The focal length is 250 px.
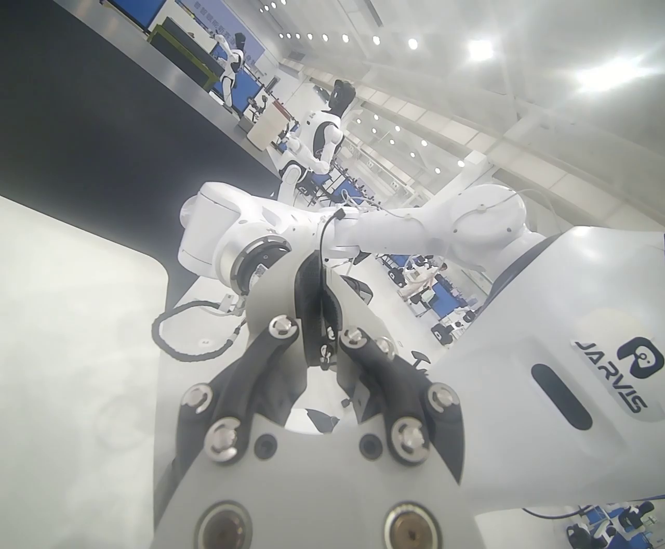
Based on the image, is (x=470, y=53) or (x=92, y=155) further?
(x=470, y=53)

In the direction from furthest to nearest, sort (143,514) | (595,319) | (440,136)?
(440,136) → (143,514) → (595,319)

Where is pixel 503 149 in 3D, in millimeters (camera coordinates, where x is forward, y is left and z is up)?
(5405, -4080, 2826)

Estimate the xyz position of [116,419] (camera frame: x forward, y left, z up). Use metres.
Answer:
(0.296, 0.262, -0.184)

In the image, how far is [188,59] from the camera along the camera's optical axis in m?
2.48

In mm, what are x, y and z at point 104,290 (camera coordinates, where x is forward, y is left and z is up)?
(393, 362, -27)

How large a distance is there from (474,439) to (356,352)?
327 mm

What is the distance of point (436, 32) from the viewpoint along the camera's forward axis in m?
4.83

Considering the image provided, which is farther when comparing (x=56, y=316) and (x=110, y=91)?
(x=110, y=91)

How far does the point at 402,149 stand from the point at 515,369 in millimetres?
8243

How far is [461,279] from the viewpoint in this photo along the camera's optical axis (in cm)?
582.3

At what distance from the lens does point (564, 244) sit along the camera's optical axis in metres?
0.28

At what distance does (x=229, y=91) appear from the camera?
4.50 meters

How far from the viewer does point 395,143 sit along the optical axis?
287.19 inches

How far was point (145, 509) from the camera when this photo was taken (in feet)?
0.84

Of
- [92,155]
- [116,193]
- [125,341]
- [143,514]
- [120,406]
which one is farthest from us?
[116,193]

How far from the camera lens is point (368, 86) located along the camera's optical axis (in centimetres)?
704.4

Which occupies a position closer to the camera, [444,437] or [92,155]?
[444,437]

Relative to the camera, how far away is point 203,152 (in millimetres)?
661

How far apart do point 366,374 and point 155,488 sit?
1.230 feet

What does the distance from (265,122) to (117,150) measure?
1.464 ft

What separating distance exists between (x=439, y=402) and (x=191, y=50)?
12.486 feet

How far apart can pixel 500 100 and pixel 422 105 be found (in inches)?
94.34
